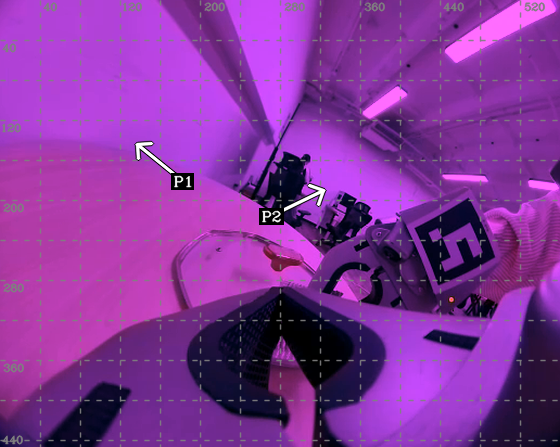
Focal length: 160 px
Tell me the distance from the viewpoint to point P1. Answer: Roughly 1.9 ft
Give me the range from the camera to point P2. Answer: Roughly 14.0 ft
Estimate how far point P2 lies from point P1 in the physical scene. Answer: Roughly 13.7 ft
